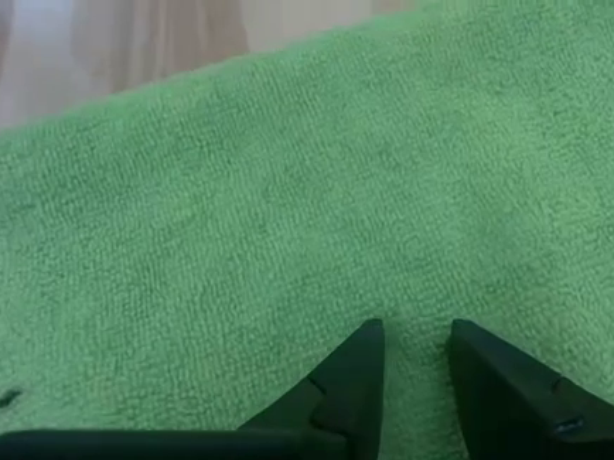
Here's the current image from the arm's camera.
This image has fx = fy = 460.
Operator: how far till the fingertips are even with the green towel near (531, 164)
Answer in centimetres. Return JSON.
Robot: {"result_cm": 2.9}
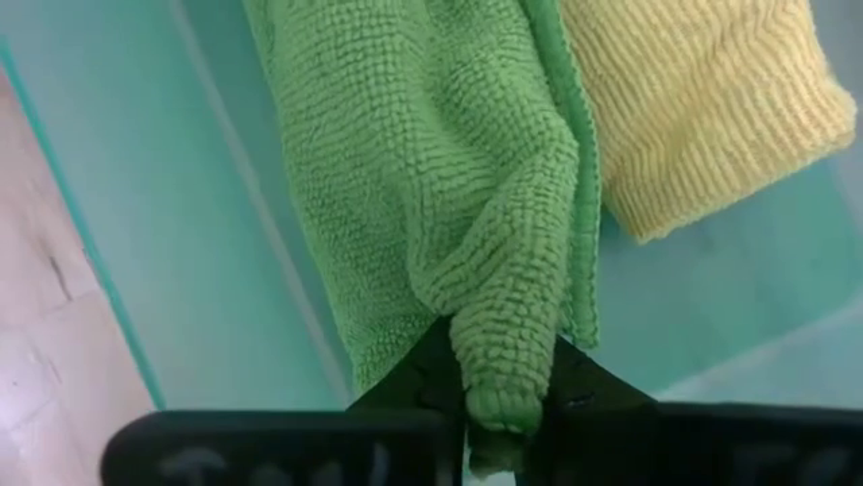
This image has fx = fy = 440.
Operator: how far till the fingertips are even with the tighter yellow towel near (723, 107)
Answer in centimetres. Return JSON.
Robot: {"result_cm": 1.9}
